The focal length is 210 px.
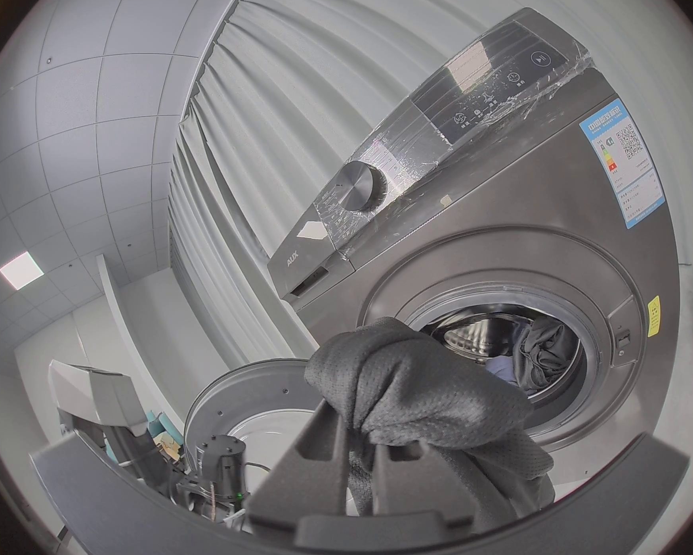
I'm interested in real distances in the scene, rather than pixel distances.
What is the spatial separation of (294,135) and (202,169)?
1090 mm

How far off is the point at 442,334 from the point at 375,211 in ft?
1.773

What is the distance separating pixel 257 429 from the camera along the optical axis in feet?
0.975

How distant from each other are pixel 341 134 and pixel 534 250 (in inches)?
33.45

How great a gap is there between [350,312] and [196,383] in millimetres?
4100

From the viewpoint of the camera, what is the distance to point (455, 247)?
0.697 feet

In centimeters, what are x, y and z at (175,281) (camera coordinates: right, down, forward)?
(-351.5, 9.7, 352.9)

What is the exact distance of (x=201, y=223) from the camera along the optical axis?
158.5cm

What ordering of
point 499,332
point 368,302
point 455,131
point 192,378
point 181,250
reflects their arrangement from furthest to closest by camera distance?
point 192,378
point 181,250
point 499,332
point 368,302
point 455,131

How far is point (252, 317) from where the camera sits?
1.486 meters

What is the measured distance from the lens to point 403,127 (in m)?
0.186

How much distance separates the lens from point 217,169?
136.7 cm

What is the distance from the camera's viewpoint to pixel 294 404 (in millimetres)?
323

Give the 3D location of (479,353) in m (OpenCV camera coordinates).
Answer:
(0.415, 0.242, 0.552)

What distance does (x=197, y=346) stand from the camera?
3222mm

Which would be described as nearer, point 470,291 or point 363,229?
point 470,291

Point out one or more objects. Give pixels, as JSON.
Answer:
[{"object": "dark garment", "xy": [543, 350]}]

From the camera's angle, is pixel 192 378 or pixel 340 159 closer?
pixel 340 159
